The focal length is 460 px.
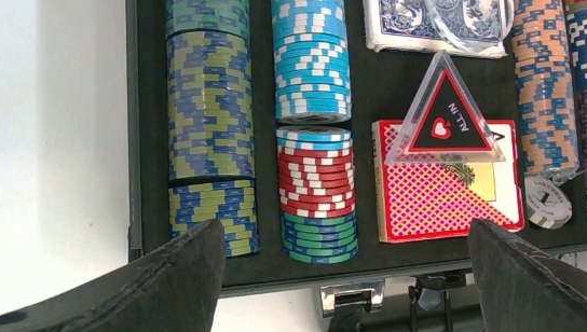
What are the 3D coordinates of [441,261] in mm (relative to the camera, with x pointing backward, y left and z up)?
(-251, -83, -54)

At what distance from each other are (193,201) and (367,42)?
12.6 cm

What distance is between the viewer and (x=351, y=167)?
0.771ft

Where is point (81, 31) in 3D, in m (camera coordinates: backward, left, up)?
(-0.269, 0.114, 0.073)

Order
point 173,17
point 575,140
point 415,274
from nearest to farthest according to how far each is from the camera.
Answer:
point 173,17 < point 415,274 < point 575,140

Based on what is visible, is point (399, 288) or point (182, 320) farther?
point (399, 288)

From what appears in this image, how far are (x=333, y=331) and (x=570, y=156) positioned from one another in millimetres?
175

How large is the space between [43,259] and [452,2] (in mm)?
260

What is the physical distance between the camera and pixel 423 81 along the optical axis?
0.25 metres

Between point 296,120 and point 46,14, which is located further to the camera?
point 46,14

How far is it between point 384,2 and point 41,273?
0.23 metres

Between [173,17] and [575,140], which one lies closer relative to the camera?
[173,17]

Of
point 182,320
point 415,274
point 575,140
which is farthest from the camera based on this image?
point 575,140

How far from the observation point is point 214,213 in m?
0.21

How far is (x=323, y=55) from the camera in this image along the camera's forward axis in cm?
22.9

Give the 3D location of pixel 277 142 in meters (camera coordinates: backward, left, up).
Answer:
(-0.235, 0.007, 0.012)

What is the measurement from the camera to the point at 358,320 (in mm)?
258

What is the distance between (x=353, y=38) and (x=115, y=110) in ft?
0.45

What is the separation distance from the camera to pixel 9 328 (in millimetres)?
69

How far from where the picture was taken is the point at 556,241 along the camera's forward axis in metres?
0.28

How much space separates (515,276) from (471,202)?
0.518 feet

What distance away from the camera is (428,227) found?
9.62 inches

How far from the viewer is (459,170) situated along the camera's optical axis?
252 millimetres
